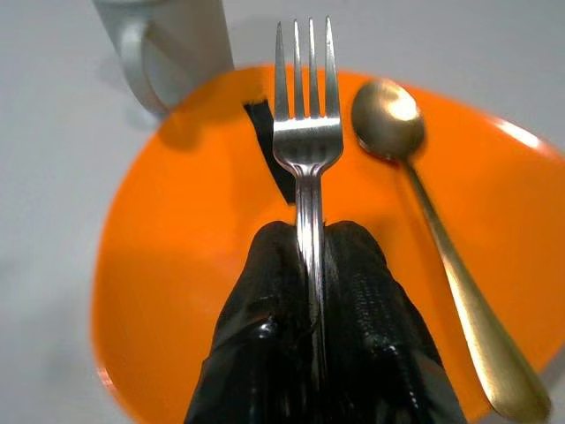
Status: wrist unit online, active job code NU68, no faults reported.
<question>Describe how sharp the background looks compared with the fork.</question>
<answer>Softer and blurrier than the fork</answer>
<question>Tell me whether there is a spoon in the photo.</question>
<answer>Yes, there is a spoon to the right of the fork.</answer>
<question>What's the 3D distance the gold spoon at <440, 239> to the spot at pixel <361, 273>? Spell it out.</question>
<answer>Nine centimetres</answer>
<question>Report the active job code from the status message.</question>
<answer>NU68</answer>
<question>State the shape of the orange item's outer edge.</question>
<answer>Its outer edge is rounded.</answer>
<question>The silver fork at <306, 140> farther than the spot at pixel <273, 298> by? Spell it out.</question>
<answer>Five centimetres</answer>
